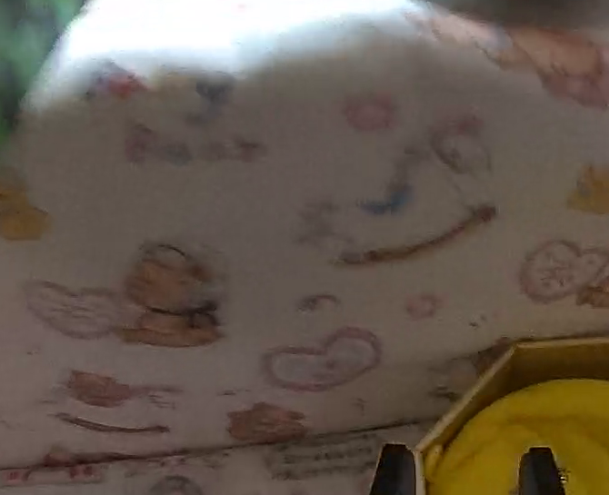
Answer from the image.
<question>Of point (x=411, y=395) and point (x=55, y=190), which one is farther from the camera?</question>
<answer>The more distant is point (x=411, y=395).</answer>
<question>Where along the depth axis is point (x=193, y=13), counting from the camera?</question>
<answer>Maybe 11.3 cm.</answer>
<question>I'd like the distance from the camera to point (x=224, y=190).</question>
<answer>11.4 cm.</answer>
